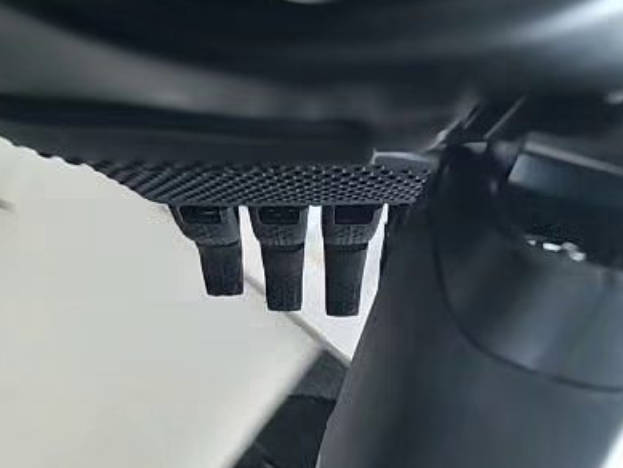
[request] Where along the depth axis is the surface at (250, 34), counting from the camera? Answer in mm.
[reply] Close to 55 mm.
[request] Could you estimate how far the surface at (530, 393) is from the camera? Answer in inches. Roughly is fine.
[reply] Roughly 2 in from the viewpoint.
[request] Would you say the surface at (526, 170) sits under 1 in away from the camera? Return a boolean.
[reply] false
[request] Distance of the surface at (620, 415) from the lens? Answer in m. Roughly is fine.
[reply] The depth is 0.06 m.
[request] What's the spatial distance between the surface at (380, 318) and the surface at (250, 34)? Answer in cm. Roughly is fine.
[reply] My estimate is 4 cm.
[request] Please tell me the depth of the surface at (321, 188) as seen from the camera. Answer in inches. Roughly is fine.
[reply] It's 3 in away.
